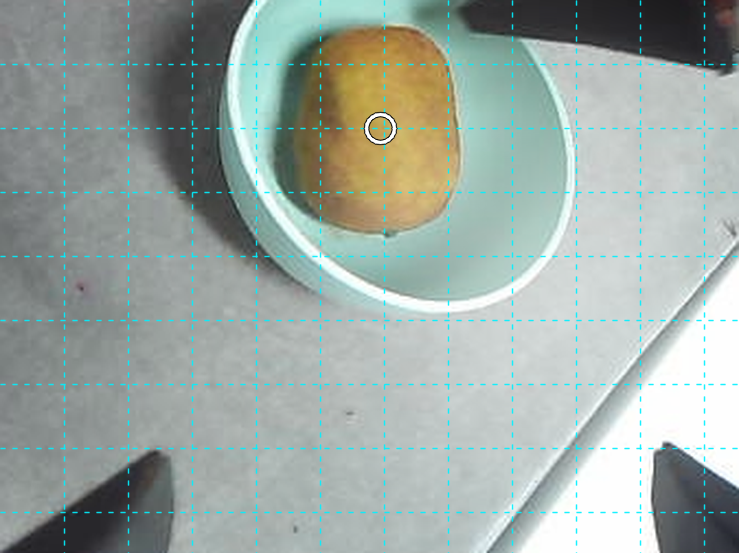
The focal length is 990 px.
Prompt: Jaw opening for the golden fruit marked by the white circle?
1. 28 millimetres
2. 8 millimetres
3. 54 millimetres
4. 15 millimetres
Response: 3

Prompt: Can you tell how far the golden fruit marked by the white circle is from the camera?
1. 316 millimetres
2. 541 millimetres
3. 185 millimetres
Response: 1

